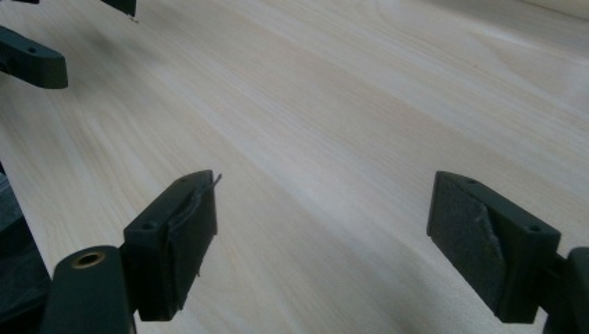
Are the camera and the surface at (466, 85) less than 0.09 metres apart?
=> no
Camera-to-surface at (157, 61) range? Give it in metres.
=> 0.220
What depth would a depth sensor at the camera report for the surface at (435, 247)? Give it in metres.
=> 0.125
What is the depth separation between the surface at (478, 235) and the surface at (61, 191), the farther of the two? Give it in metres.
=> 0.099
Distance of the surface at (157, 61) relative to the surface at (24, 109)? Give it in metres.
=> 0.103
